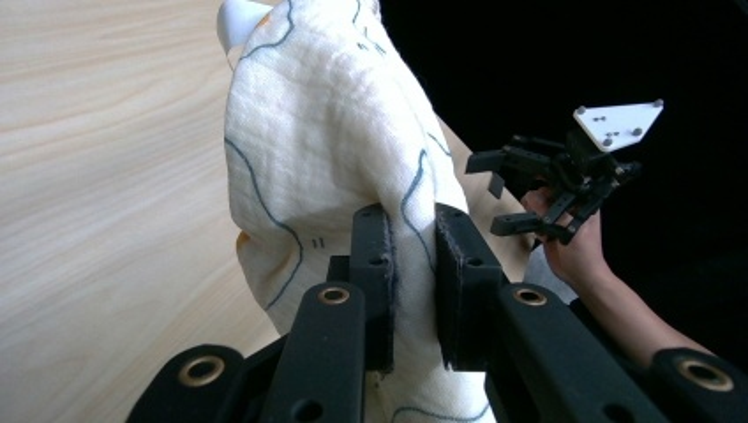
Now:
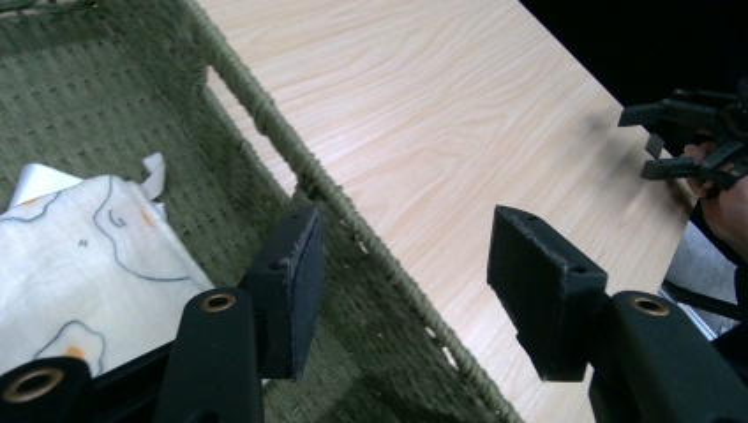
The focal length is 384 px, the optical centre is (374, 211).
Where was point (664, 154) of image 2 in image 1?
[505, 194]
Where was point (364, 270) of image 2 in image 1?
moved
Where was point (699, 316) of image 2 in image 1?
hidden
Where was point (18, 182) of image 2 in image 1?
out of view
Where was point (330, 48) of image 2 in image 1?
[90, 80]
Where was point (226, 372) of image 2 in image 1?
on the gripper
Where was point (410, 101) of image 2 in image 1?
[211, 149]
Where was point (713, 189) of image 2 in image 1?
[546, 230]
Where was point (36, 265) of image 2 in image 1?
out of view
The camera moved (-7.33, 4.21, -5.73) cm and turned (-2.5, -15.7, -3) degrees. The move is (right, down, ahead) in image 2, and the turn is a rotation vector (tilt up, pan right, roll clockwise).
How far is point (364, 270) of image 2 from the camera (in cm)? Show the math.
Match in image 1: it moved, so can't triangulate
Estimated depth ≈ 16.7 cm
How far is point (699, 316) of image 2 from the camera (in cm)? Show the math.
Match in image 1: hidden, so can't triangulate
Estimated depth ≈ 132.1 cm
